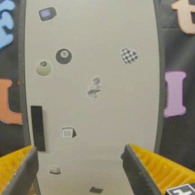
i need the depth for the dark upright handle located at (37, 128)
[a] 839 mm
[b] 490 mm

b

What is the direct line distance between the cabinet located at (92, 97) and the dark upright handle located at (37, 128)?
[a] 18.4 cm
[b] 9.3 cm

a

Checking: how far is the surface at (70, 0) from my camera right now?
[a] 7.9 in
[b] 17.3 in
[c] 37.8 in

b

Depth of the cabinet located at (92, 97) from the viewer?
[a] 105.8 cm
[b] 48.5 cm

b

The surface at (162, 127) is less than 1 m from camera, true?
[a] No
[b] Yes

b

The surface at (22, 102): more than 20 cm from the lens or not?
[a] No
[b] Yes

b

